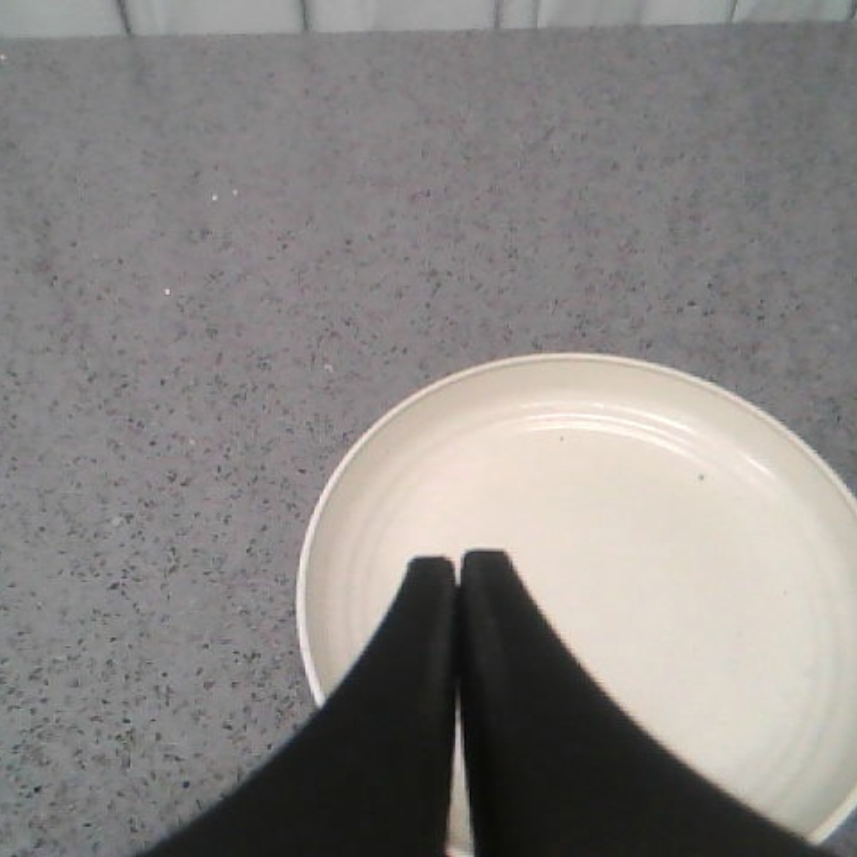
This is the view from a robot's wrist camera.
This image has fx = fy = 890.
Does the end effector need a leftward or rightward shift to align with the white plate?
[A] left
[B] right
B
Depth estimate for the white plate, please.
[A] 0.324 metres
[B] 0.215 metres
A
